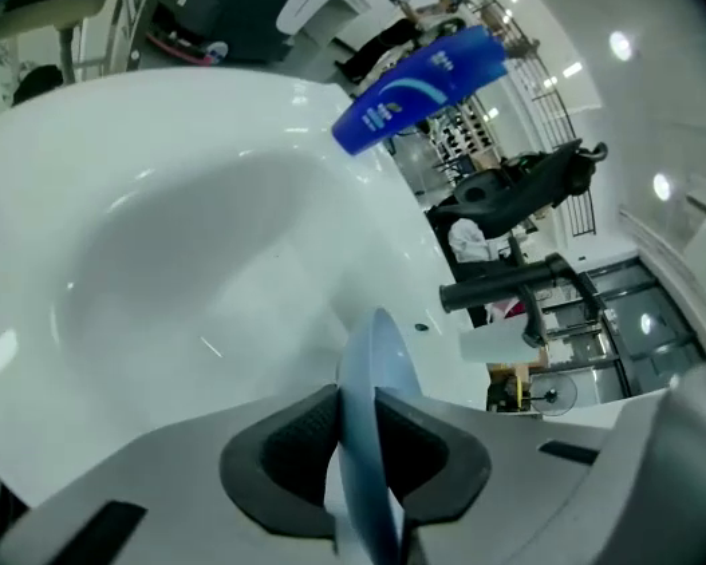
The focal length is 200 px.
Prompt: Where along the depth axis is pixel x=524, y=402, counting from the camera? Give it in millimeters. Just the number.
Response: 2216

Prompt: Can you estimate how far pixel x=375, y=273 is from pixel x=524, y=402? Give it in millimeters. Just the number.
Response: 3686

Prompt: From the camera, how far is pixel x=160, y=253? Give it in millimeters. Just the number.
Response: 86

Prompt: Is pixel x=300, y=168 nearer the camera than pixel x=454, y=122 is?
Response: yes

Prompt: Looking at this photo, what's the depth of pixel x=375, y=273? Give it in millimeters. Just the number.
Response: 251

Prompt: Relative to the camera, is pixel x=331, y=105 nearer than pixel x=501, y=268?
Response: yes

